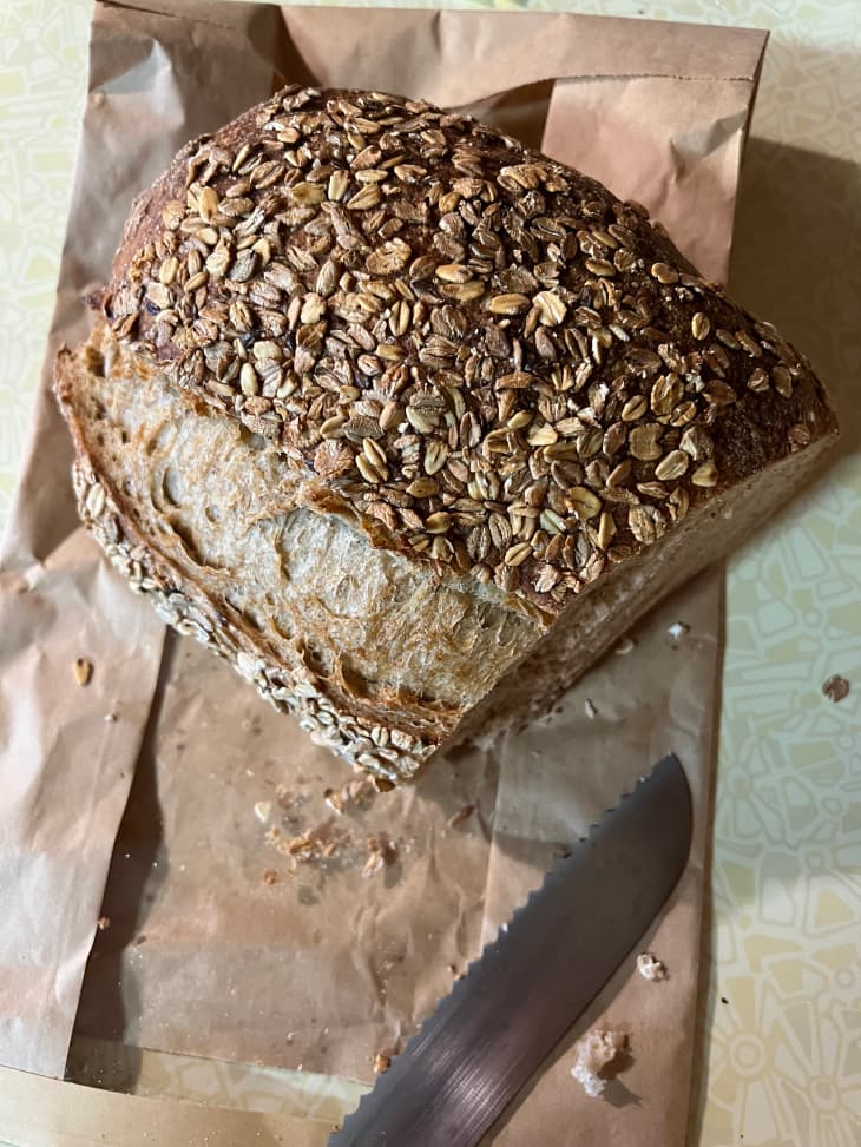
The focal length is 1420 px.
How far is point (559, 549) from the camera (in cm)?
33.0
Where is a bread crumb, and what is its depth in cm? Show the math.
Pixel: (597, 1059)
Edge pixels: (584, 1091), (609, 1032)
Size in pixels = √((609 - 584)² + (1091 - 1032)²) = 64 px
Physical size ≈ 1.7 cm
Depth = focal length × physical size / size in pixels = 1420 × 1.7 / 64 = 37.7 cm
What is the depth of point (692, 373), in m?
0.332
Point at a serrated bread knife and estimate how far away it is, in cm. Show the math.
Pixel: (533, 979)
Edge pixels: (388, 1145), (689, 791)
Size in pixels = √((689 - 388)² + (1145 - 791)²) = 465 px
Physical size ≈ 12.3 cm
Depth = focal length × physical size / size in pixels = 1420 × 12.3 / 465 = 37.6 cm
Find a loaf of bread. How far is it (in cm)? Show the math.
Pixel: (415, 417)
Edge pixels: (61, 353), (793, 488)
Size in pixels = √((793 - 61)² + (488 - 353)²) = 744 px
Physical size ≈ 17.6 cm
Depth = focal length × physical size / size in pixels = 1420 × 17.6 / 744 = 33.6 cm
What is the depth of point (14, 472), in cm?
42.0
